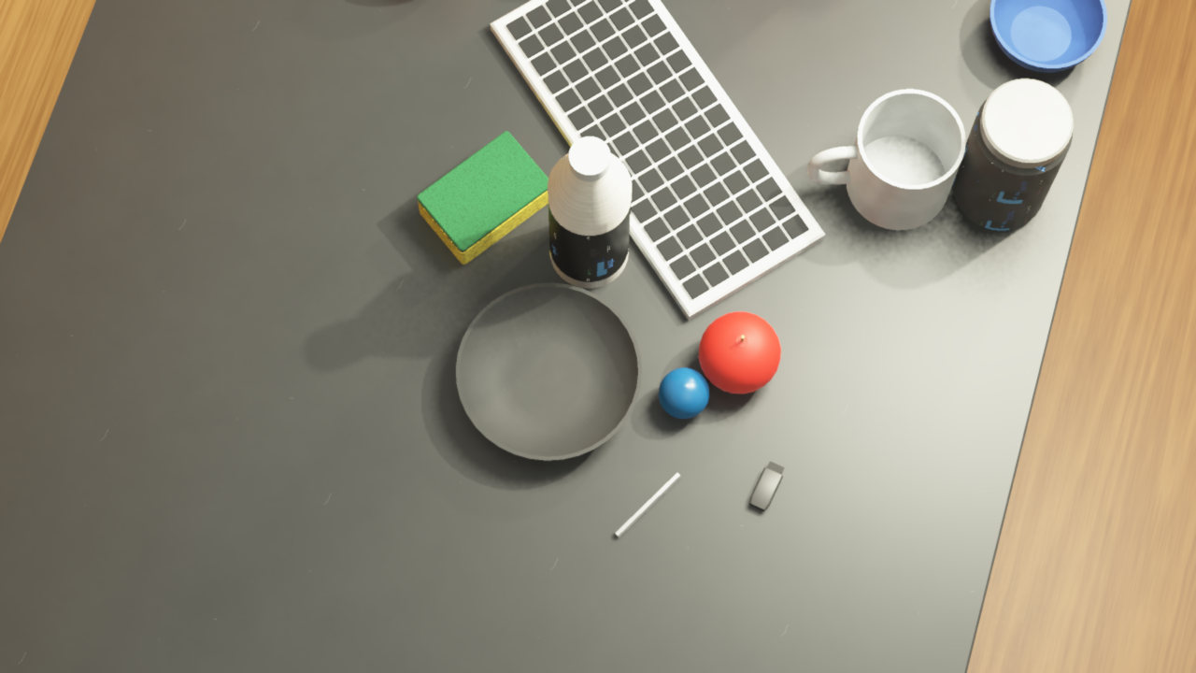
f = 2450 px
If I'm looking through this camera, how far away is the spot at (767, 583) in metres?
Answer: 1.88 meters
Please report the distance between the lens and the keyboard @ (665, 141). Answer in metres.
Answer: 1.98 meters
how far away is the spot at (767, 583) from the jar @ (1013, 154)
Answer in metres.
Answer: 0.38 meters
